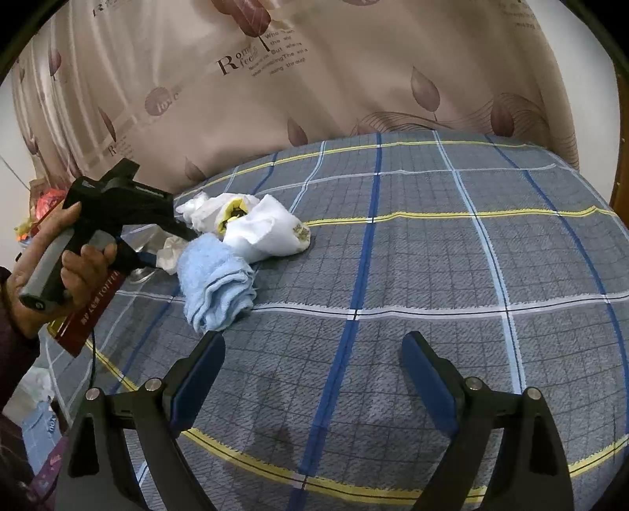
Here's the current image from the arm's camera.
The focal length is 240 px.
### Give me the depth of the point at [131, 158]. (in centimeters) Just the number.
50.1

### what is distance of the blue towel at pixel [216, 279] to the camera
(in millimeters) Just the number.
173

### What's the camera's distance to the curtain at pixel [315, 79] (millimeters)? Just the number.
335

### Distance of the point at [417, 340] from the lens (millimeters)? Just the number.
96

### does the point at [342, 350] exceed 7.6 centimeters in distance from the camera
Yes

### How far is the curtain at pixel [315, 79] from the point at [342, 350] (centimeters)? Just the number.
43.1

